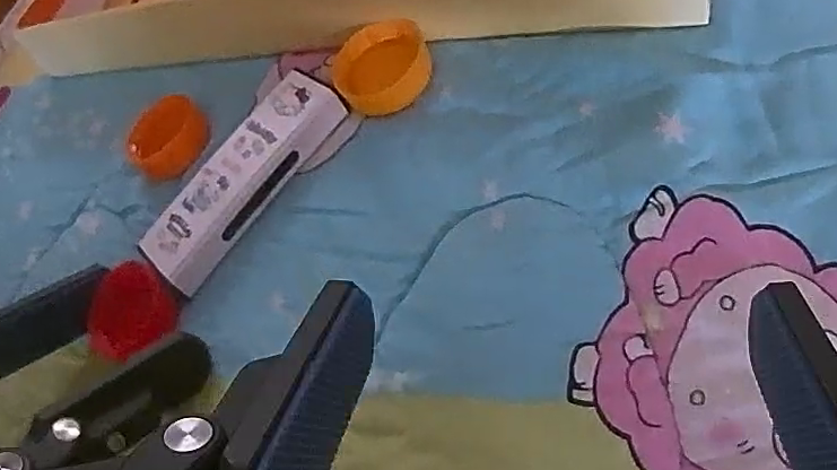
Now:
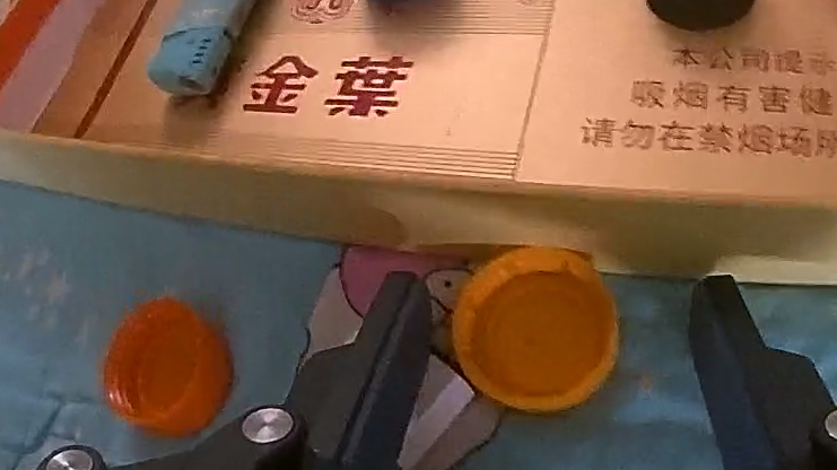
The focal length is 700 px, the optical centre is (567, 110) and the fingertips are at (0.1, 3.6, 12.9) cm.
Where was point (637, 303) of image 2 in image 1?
[449, 53]
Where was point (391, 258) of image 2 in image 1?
[309, 53]
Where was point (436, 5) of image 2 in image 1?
out of view
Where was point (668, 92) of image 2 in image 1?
out of view
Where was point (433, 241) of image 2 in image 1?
[330, 32]
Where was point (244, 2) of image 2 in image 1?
out of view
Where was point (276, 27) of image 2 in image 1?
out of view
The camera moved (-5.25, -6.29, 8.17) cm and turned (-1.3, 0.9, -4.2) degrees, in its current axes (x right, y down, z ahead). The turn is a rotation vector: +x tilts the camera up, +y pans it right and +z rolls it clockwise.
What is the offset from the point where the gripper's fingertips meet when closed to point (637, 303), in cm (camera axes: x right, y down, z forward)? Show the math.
Same point in image 1: (449, 53)
Lens distortion: small
Without the rotation = (449, 53) rotated by (1.3, -0.9, 4.2) degrees = (442, 28)
Shift in y = 28 - 303 = -275 px
Pixels from centre = 28 - 110 = -82 px
Depth = (focal length * move down - pixels from centre * move ahead) / shift = (700 * (-6.29) - (-82) * 8.17) / (-275) = (-4403 - (-669.94)) / (-275) = -3733.06 / (-275) = 13.6 cm
Right of the camera ~ 1.4 cm
Down from the camera ~ 3.9 cm
From the fingertips = (right, down, depth) - fingertips = (1.4, 3.9, 13.6) - (0.1, 3.6, 12.9) = (1.3, 0.3, 0.7) cm
Between the fingers? maybe
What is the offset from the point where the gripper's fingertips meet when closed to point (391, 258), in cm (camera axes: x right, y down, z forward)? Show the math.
Same point in image 1: (309, 53)
Lens distortion: small
Without the rotation = (309, 53) rotated by (1.3, -0.9, 4.2) degrees = (301, 17)
Shift in y = 17 - 258 = -241 px
Pixels from centre = 17 - 110 = -93 px
Depth = (focal length * move down - pixels from centre * move ahead) / shift = (700 * (-6.29) - (-93) * 8.17) / (-241) = (-4403 - (-759.81)) / (-241) = -3643.19 / (-241) = 15.1 cm
Right of the camera ~ -4.0 cm
Down from the camera ~ 3.3 cm
From the fingertips = (right, down, depth) - fingertips = (-4.0, 3.3, 15.1) - (0.1, 3.6, 12.9) = (-4.1, -0.3, 2.2) cm
Between the fingers? no
